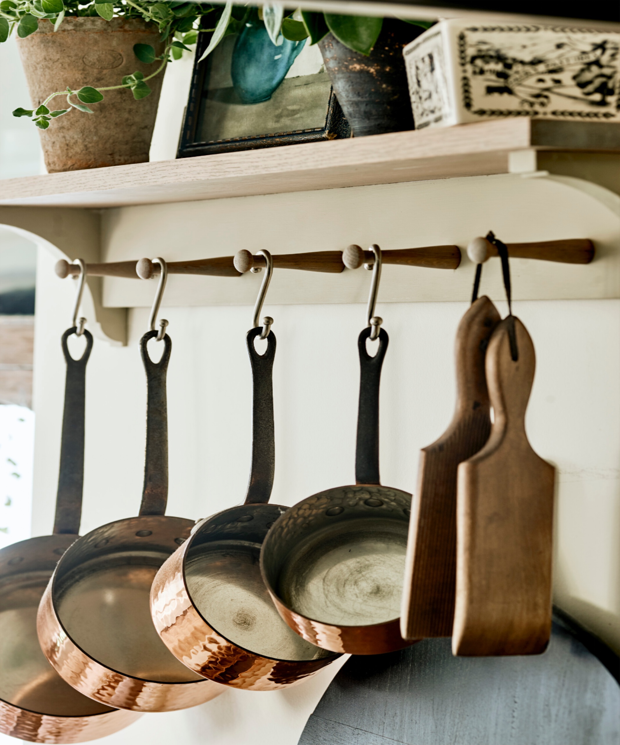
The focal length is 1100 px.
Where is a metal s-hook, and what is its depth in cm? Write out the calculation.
Position in the image: (374, 292)
Endpoints: (373, 340), (375, 243)
Size in the image = √((375 − 373)² + (340 − 243)²) = 97 px
True size ≈ 8.5 cm
Depth = focal length × true size / size in the image = 1100 × 8.5 / 97 = 96.4 cm
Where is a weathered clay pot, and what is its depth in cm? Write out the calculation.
Position in the image: (97, 70)
Endpoints: (80, 18), (104, 165)
Size in the image = √((104 − 80)² + (165 − 18)²) = 149 px
True size ≈ 14.4 cm
Depth = focal length × true size / size in the image = 1100 × 14.4 / 149 = 106.3 cm
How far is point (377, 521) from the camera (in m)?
1.038
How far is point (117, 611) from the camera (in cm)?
114.1
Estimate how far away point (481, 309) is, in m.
0.842
